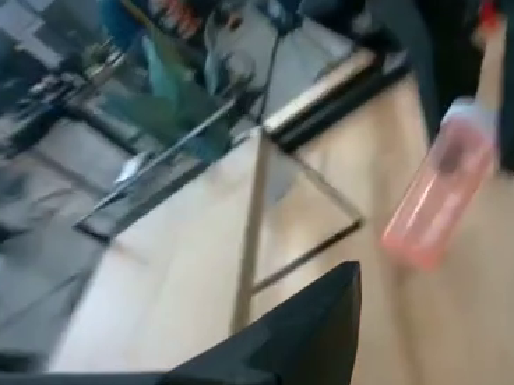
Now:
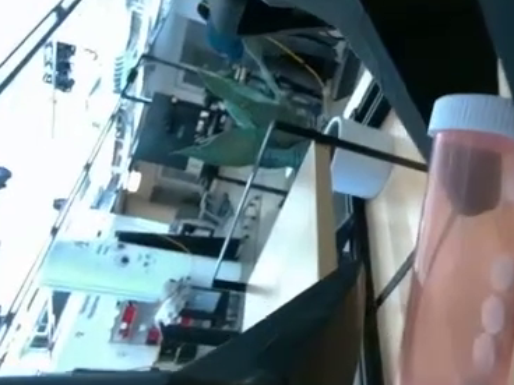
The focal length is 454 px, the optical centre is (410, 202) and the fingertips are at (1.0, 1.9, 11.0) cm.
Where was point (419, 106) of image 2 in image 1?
[440, 102]
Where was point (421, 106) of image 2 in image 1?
[441, 102]
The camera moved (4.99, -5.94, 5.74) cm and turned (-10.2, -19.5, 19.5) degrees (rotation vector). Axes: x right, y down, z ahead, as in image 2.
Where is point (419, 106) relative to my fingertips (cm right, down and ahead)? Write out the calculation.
In image 1: (440, 102)
Lens distortion: small
Without the rotation = (440, 102) rotated by (10.2, 19.5, -19.5) degrees = (553, -31)
Shift in y = -31 - 106 = -137 px
Pixels from centre = -31 - 202 = -233 px
Depth = (focal length * move down - pixels from centre * move ahead) / shift = (454 * (-5.94) - (-233) * 5.74) / (-137) = (-2696.76 - (-1337.42)) / (-137) = -1359.34 / (-137) = 9.9 cm
Right of the camera = (x - centre x) * depth / focal length = (419 - 410) * 9.9 / 454 = 0.2 cm
Down from the camera = (y - centre y) * depth / focal length = (106 - 202) * 9.9 / 454 = -2.1 cm
From the fingertips = (right, down, depth) - fingertips = (0.2, -2.1, 9.9) - (1.0, 1.9, 11.0) = (-0.8, -4.0, -1.1) cm
Would the fingertips close on that exact spot? no
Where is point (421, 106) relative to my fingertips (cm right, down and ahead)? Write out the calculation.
In image 1: (441, 102)
Lens distortion: small
Without the rotation = (441, 102) rotated by (10.2, 19.5, -19.5) degrees = (554, -31)
Shift in y = -31 - 106 = -137 px
Pixels from centre = -31 - 202 = -233 px
Depth = (focal length * move down - pixels from centre * move ahead) / shift = (454 * (-5.94) - (-233) * 5.74) / (-137) = (-2696.76 - (-1337.42)) / (-137) = -1359.34 / (-137) = 9.9 cm
Right of the camera = (x - centre x) * depth / focal length = (421 - 410) * 9.9 / 454 = 0.2 cm
Down from the camera = (y - centre y) * depth / focal length = (106 - 202) * 9.9 / 454 = -2.1 cm
From the fingertips = (right, down, depth) - fingertips = (0.2, -2.1, 9.9) - (1.0, 1.9, 11.0) = (-0.8, -4.0, -1.1) cm
Would the fingertips close on that exact spot? no
